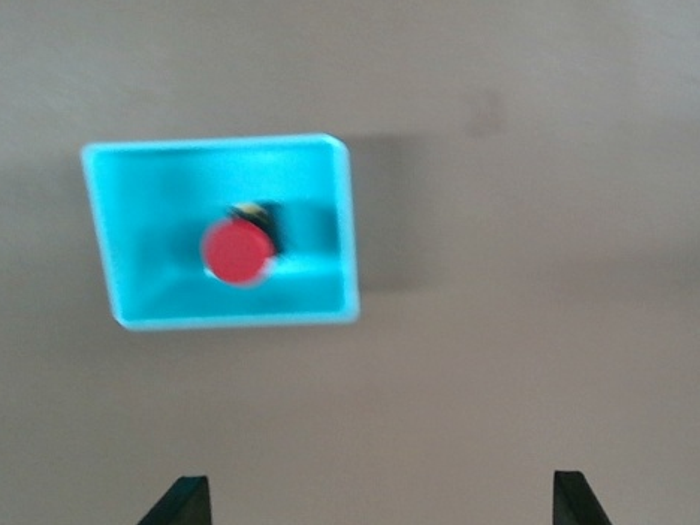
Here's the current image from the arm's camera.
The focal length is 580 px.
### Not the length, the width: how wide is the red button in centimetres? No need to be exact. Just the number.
4

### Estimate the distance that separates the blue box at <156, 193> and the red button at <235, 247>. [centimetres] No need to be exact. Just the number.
10

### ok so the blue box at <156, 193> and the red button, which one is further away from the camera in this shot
blue box

